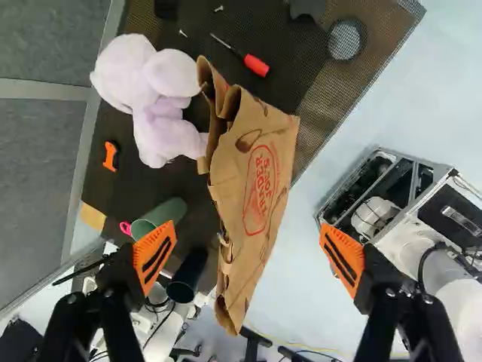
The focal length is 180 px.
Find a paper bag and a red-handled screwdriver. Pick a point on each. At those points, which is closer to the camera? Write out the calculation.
Paper bag: pixel (250, 152), depth ≈ 30.8 cm
Red-handled screwdriver: pixel (253, 63), depth ≈ 42.8 cm
Depths: 30.8 < 42.8
Answer: paper bag
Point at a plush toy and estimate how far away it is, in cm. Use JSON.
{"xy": [149, 84], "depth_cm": 33.9}
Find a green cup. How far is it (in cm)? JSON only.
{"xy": [173, 209], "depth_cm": 55.0}
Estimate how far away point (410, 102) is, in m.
0.939
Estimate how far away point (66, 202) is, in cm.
66.7
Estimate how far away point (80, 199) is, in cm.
72.2
